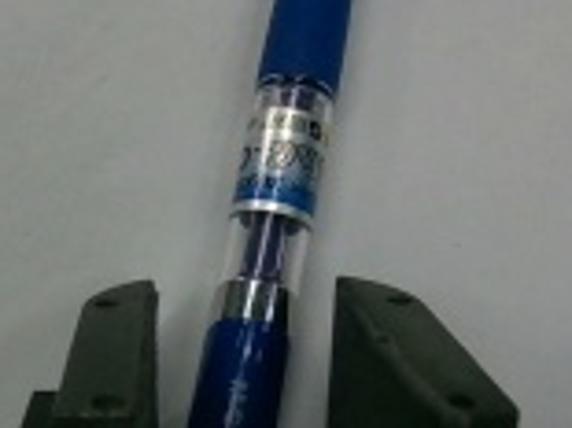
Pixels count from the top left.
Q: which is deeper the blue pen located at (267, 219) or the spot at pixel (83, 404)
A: The blue pen located at (267, 219) is farther.
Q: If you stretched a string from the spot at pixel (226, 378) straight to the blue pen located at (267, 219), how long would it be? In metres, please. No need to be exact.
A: Looks like 0.02 metres.
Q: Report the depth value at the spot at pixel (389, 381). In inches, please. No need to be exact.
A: Depth: 3 inches.
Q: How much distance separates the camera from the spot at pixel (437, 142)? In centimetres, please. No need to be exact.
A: About 13 centimetres from the camera.
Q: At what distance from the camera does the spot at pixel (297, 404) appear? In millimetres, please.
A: Around 100 millimetres.
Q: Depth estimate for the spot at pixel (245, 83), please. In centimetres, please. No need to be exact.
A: 13 centimetres, roughly.
